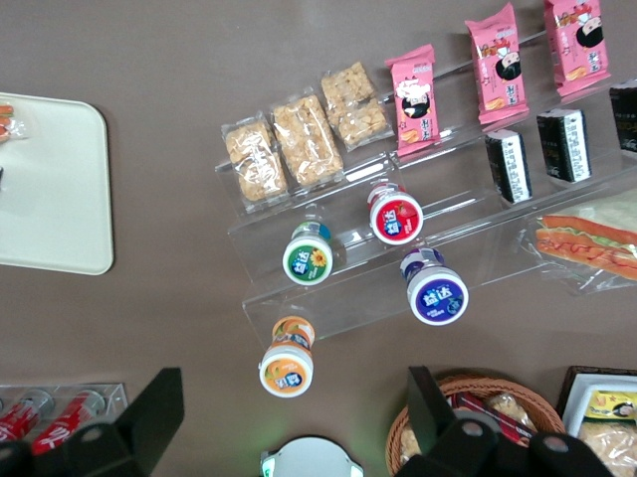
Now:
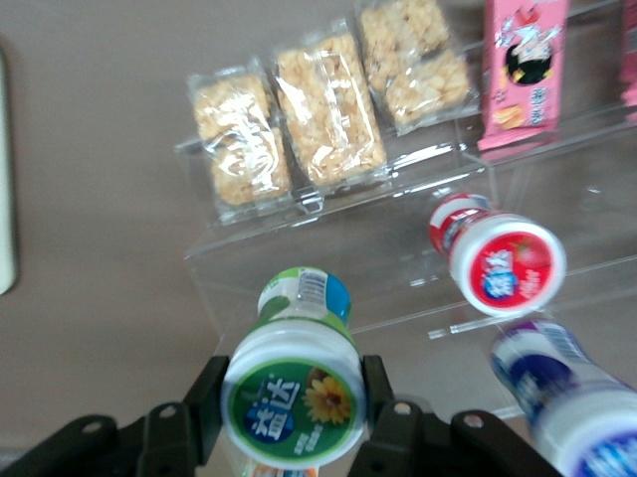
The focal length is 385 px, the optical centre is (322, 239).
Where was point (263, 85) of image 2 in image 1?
[265, 128]
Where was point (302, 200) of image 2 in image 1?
[294, 194]
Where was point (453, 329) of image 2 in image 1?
hidden
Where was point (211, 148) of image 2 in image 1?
[237, 168]
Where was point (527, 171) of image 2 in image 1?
[438, 165]
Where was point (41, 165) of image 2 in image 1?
[128, 185]
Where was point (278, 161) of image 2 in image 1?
[278, 172]
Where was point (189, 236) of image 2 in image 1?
[225, 224]
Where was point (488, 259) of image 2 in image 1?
[385, 215]
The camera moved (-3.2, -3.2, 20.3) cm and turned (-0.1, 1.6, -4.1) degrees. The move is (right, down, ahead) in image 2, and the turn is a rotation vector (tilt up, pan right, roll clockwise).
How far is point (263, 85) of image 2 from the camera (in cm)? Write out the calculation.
Same point in image 1: (265, 128)
Lens distortion: small
Corrected for the turn = (265, 128) rotated by (0.1, -1.6, 4.1) degrees = (262, 123)
Parallax in y = 123 - 85 = 38 px
Pixels from centre = 123 - 239 = -116 px
Depth = (focal length × move down - pixels from centre × move ahead) / parallax = (385 × (-3.2) - (-116) × 20.3) / 38 = (-1232 - (-2354.8)) / 38 = 1122.8 / 38 = 29.5 cm
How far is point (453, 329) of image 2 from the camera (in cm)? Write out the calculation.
Same point in image 1: hidden, so can't triangulate
Depth by eye ≈ 40.1 cm
